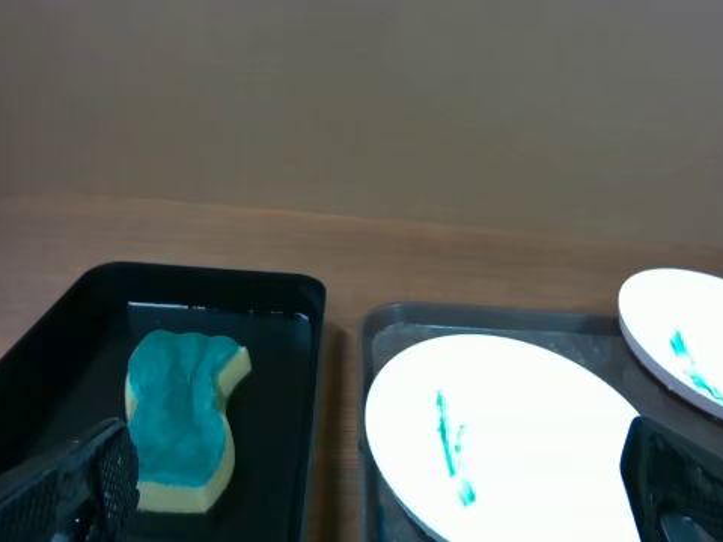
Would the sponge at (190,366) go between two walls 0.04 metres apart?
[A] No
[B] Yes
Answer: A
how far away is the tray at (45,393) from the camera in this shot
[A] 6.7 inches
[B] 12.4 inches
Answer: B
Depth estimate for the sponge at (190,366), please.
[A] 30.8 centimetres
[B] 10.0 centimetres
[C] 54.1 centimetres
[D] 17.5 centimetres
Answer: A
